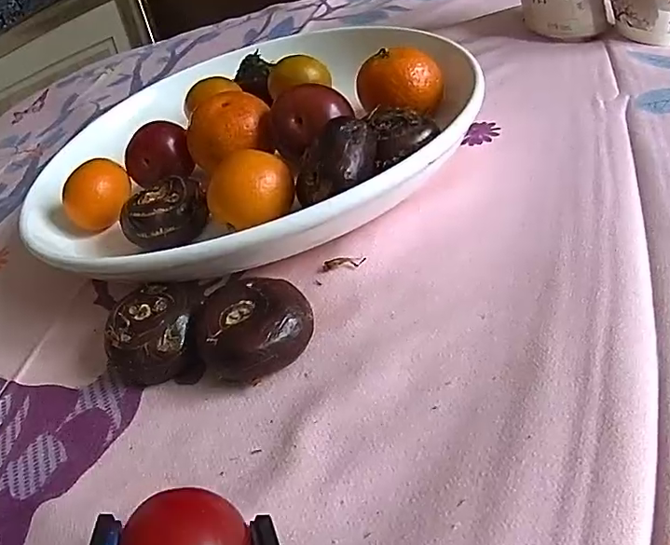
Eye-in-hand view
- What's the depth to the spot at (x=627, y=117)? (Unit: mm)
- 265 millimetres
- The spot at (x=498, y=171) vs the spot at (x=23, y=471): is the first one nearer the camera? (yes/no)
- no
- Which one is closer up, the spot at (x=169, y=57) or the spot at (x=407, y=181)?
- the spot at (x=407, y=181)
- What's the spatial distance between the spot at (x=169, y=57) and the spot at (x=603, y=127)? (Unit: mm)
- 450 millimetres
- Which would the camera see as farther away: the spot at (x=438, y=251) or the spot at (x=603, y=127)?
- the spot at (x=603, y=127)
